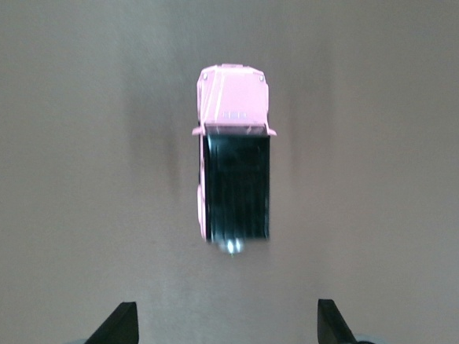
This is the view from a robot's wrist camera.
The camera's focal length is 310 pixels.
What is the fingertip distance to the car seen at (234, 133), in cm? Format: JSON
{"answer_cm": 9.6}
